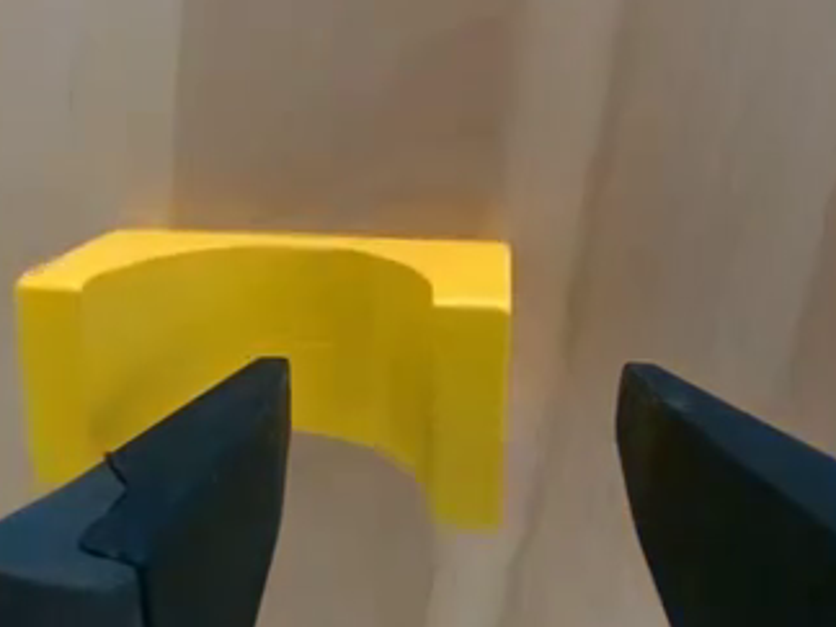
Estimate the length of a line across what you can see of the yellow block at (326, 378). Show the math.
True size ≈ 6.2 cm
Opposite edges: (23, 368), (503, 385)
Size in the image = √((503 − 23)² + (385 − 368)²) = 480 px
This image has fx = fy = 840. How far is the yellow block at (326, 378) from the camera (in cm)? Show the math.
Depth = focal length × true size / size in the image = 840 × 6.2 / 480 = 10.8 cm
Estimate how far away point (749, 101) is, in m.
0.117
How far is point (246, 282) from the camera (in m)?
0.119
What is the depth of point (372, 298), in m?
0.116
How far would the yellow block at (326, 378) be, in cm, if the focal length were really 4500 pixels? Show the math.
Depth = focal length × true size / size in the image = 4500 × 6.2 / 480 = 58.1 cm
